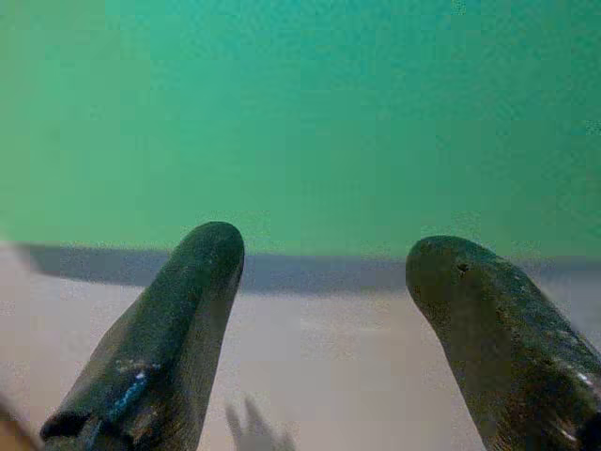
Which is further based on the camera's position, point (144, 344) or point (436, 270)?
point (436, 270)

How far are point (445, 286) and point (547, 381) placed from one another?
0.104ft

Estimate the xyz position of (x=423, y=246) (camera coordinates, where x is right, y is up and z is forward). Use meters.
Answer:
(0.033, -0.007, 0.100)

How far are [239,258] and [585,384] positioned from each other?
7.5 centimetres

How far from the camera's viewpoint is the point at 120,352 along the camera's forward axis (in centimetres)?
5.8

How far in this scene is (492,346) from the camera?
0.069 metres

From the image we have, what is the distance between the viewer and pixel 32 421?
66.0cm

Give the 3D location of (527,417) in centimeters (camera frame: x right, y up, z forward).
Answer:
(3.8, -3.2, 6.1)

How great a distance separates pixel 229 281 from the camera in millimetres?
88

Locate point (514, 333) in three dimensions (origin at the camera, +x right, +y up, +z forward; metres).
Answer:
(0.037, -0.019, 0.064)

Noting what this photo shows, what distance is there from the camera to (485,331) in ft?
0.234

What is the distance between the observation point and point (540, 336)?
0.061m

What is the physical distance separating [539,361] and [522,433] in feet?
0.046

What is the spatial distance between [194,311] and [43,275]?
0.515 metres

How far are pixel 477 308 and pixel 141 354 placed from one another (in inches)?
2.42

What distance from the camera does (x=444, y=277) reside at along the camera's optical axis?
88 millimetres

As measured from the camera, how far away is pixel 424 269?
9.8 centimetres

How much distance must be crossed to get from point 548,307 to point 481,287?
1.1 cm

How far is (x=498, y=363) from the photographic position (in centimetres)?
6.8
